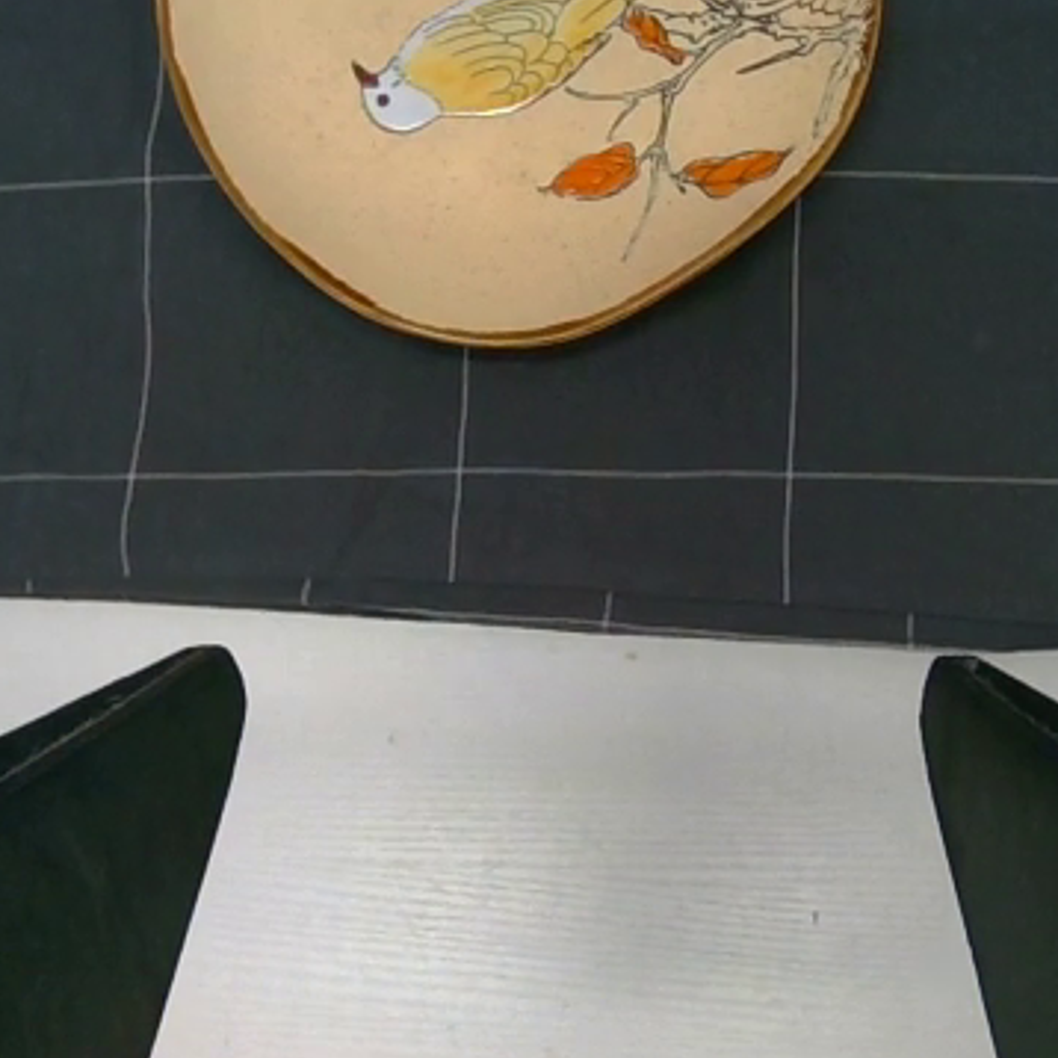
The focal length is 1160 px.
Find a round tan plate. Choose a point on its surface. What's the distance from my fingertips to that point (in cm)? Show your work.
Where the fingertips would meet: pixel (580, 676), depth ≈ 14.9 cm
Round tan plate: pixel (521, 84), depth ≈ 33.2 cm
Forward = object depth − fingertip depth = 33.2 − 14.9 = 18.3 cm
Right of the fingertips ≈ -2.4 cm
Down from the fingertips ≈ -15.0 cm
Straight-line distance = √(forward² + right² + down²) = √(18.3² + (-2.4)² + (-15.0)²) = 23.8 cm
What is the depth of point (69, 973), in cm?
10.5
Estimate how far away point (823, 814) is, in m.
0.34
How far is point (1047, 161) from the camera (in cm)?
33.4
